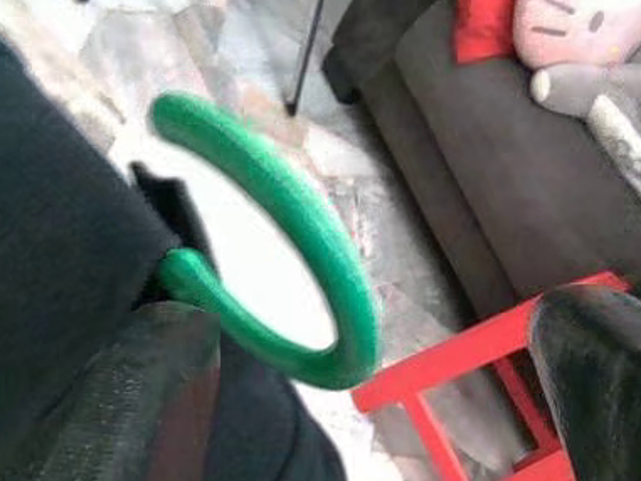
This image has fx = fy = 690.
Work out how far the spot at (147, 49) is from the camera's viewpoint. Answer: It's about 1.249 metres away.
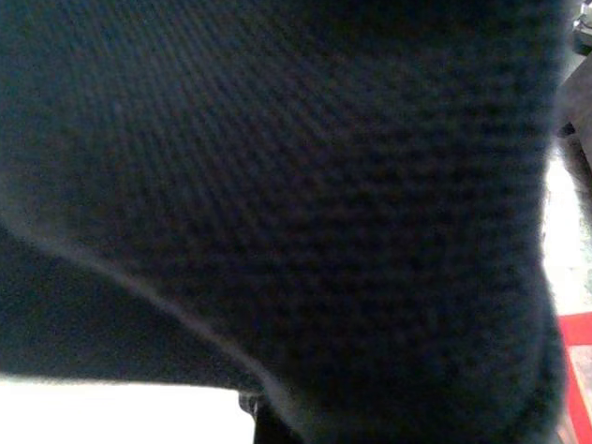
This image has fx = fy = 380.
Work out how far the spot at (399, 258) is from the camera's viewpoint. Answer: It's about 0.067 metres away.
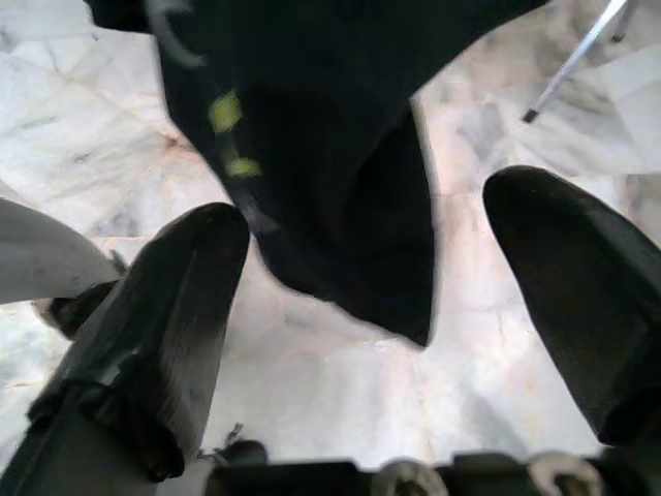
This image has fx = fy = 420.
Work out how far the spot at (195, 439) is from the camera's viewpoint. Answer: It's about 0.070 metres away.
